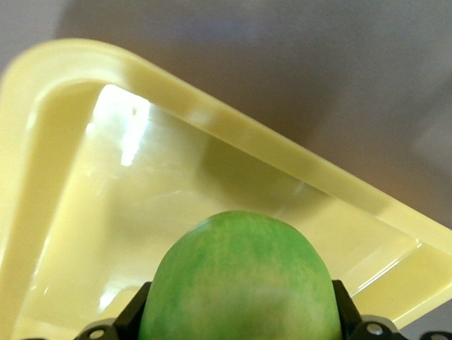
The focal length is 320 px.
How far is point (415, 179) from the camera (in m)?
0.188
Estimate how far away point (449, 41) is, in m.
0.140
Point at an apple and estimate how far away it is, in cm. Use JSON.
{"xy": [242, 293], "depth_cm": 10.2}
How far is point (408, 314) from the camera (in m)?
0.226
